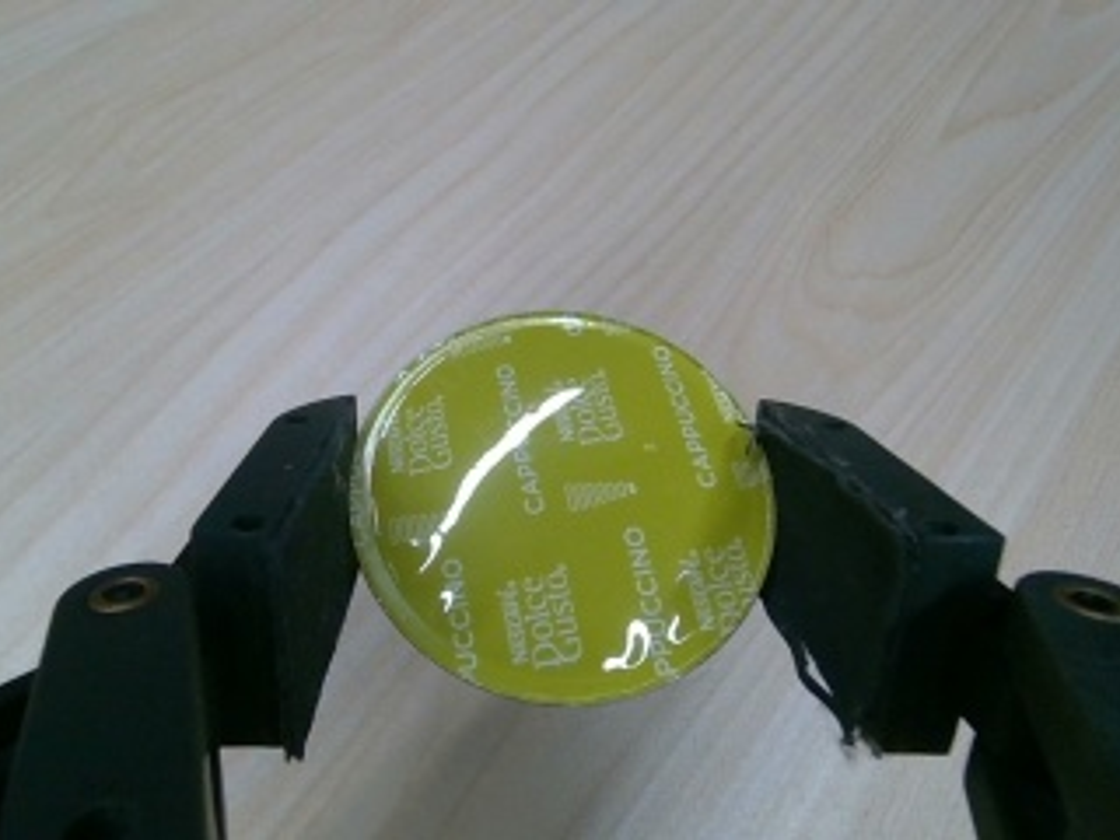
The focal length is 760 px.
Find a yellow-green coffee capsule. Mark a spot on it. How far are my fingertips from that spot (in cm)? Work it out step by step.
Where the fingertips would meet: pixel (555, 470), depth ≈ 11.4 cm
Yellow-green coffee capsule: pixel (565, 491), depth ≈ 8.4 cm
Ahead = object depth − fingertip depth = 8.4 − 11.4 = -3.0 cm
Right of the fingertips ≈ -0.1 cm
Down from the fingertips ≈ 0.0 cm
Total distance = √(ahead² + right² + down²) = √((-3.0)² + (-0.1)² + 0.0²) = 3.0 cm
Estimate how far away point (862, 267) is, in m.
0.213
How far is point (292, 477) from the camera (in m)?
0.079
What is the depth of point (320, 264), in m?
0.206
